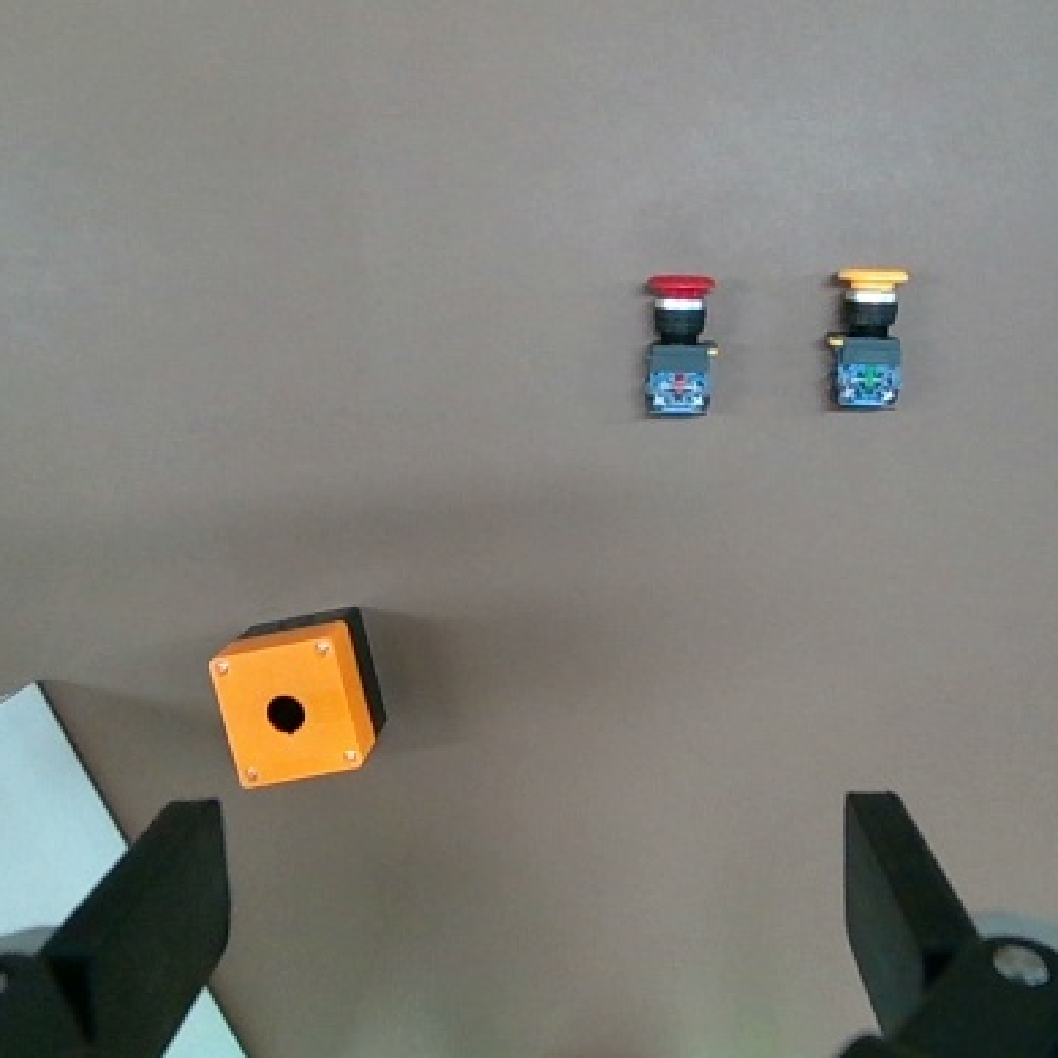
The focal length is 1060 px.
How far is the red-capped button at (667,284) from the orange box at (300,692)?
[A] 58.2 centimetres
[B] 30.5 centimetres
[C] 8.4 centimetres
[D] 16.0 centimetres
B
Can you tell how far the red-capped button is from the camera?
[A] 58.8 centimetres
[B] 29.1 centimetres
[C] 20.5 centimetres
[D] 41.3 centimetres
A
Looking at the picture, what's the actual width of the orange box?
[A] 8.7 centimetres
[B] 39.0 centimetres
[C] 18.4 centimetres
A
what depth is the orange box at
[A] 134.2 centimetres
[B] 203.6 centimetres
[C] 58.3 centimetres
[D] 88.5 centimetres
C
